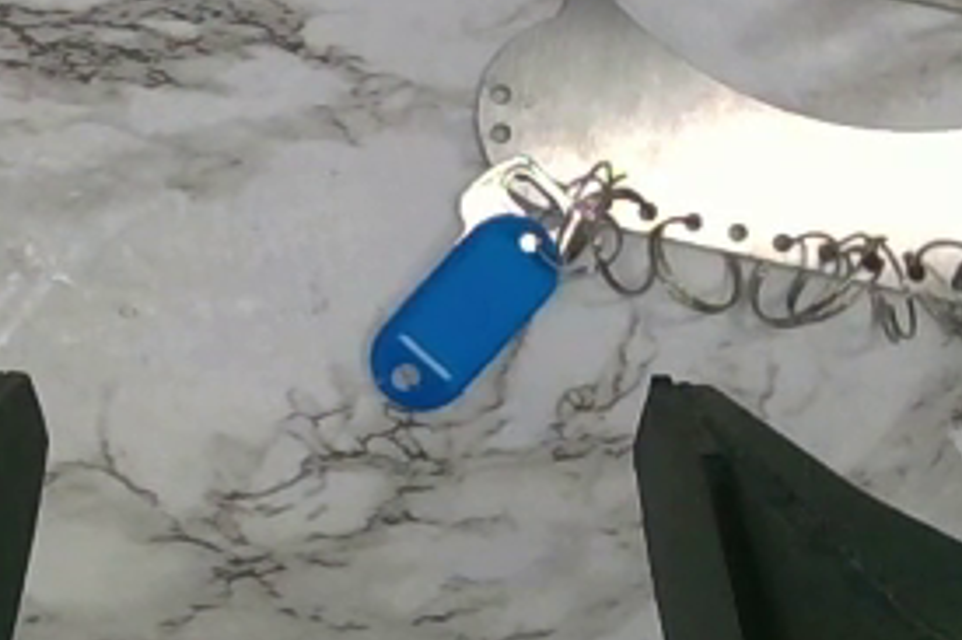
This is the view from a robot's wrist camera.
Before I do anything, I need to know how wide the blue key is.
2.2 cm

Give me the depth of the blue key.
28.9 cm

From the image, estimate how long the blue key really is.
4.9 cm

